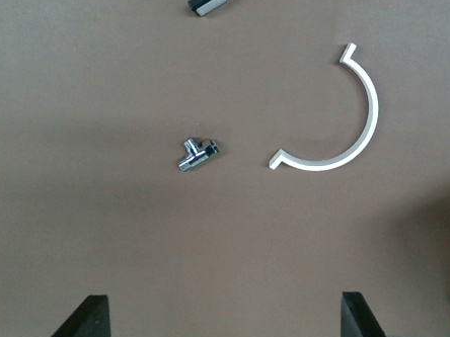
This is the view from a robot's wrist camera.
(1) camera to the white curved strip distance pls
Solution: 20.8 inches
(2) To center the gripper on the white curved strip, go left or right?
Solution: right
